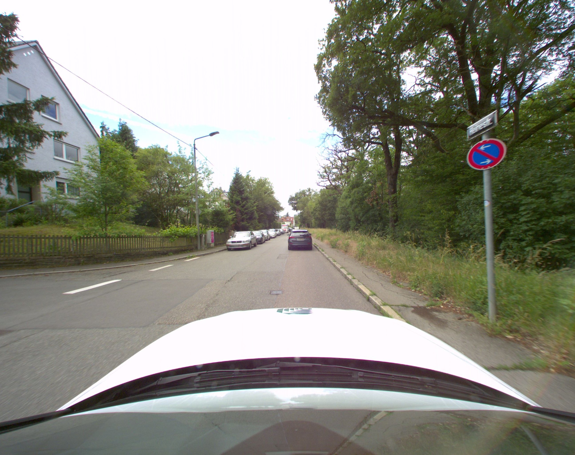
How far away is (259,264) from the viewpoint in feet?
30.6

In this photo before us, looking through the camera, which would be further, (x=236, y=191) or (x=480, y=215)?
(x=236, y=191)

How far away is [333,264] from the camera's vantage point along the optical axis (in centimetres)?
869

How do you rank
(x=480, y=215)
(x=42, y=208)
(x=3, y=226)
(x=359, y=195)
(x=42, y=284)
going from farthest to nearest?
(x=359, y=195), (x=42, y=208), (x=3, y=226), (x=480, y=215), (x=42, y=284)

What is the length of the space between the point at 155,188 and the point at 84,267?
8661mm

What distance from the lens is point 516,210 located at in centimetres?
724

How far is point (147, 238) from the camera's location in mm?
11281

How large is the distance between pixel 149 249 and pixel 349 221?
27.5 meters

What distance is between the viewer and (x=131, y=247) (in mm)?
11378

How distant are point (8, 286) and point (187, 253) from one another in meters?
7.69

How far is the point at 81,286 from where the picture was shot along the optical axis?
5859 mm

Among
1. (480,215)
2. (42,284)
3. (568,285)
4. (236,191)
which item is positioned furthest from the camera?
(236,191)

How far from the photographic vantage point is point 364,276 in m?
6.32

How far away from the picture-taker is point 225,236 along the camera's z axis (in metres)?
21.5

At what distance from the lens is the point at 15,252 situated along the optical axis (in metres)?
7.87

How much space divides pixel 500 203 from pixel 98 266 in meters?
15.2

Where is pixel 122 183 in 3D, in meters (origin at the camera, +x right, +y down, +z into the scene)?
(-8.26, -2.07, 10.51)

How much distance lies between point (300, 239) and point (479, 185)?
369 inches

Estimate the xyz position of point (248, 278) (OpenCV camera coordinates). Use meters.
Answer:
(-1.36, 1.62, 6.81)

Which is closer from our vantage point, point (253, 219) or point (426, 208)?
point (426, 208)

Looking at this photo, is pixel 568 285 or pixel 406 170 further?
pixel 406 170

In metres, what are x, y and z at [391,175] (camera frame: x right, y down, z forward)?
(8.70, -4.35, 18.64)

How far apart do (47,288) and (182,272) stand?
324cm
